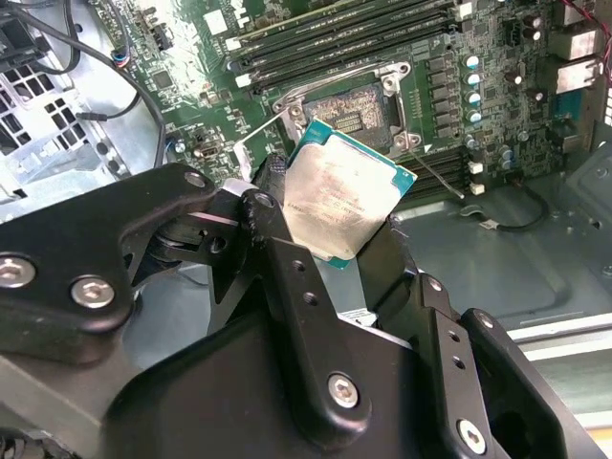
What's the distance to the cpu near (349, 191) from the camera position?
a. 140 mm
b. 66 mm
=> a.
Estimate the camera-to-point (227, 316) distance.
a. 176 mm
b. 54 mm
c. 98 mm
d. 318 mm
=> c.
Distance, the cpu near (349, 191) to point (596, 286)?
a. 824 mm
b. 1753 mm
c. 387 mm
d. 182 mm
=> d.
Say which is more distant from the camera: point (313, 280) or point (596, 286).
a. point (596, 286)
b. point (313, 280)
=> a.
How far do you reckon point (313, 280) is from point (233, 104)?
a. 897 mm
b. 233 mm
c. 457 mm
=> b.
